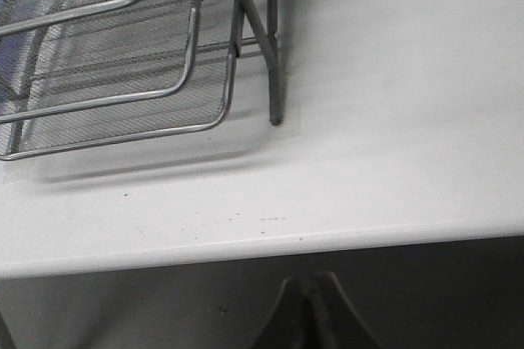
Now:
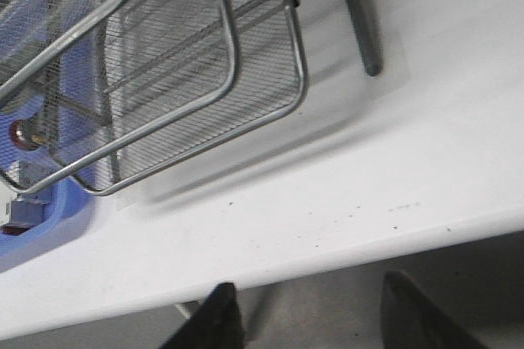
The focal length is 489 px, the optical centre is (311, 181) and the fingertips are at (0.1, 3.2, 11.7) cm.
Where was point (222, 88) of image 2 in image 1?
[167, 90]
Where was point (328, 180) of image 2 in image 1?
[218, 191]
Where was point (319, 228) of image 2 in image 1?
[201, 225]
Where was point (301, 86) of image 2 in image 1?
[222, 112]
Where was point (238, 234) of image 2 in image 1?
[125, 221]
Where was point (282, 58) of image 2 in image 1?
[209, 93]
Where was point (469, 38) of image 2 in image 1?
[345, 118]
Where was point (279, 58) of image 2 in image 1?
[206, 93]
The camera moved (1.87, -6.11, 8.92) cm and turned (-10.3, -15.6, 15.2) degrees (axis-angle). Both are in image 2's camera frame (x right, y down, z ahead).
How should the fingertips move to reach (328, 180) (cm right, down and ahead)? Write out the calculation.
Match in image 1: (218, 191)
Lens distortion: small
Without the rotation = (218, 191) rotated by (10.3, 15.6, -15.2) degrees = (345, 110)
Disparity in y = 110 - 180 = -70 px
Pixels from centre = 110 - 181 = -71 px
Depth = (focal length * move down - pixels from centre * move ahead) / disparity = (489 * (-6.11) - (-71) * 8.92) / (-70) = (-2987.79 - (-633.32)) / (-70) = -2354.47 / (-70) = 33.6 cm
Right of the camera = (x - centre x) * depth / focal length = (328 - 311) * 33.6 / 489 = 1.2 cm
Down from the camera = (y - centre y) * depth / focal length = (180 - 181) * 33.6 / 489 = -0.1 cm
From the fingertips = (right, down, depth) - fingertips = (1.2, -0.1, 33.6) - (0.1, 3.2, 11.7) = (1.1, -3.3, 21.9) cm
Between the fingers? no
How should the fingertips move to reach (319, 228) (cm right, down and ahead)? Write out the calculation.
Match in image 1: (201, 225)
Lens distortion: small
Without the rotation = (201, 225) rotated by (10.3, 15.6, -15.2) degrees = (338, 147)
Disparity in y = 147 - 228 = -81 px
Pixels from centre = 147 - 181 = -34 px
Depth = (focal length * move down - pixels from centre * move ahead) / disparity = (489 * (-6.11) - (-34) * 8.92) / (-81) = (-2987.79 - (-303.28)) / (-81) = -2684.51 / (-81) = 33.1 cm
Right of the camera = (x - centre x) * depth / focal length = (319 - 311) * 33.1 / 489 = 0.5 cm
Down from the camera = (y - centre y) * depth / focal length = (228 - 181) * 33.1 / 489 = 3.2 cm
From the fingertips = (right, down, depth) - fingertips = (0.5, 3.2, 33.1) - (0.1, 3.2, 11.7) = (0.4, 0.0, 21.4) cm
Between the fingers? no
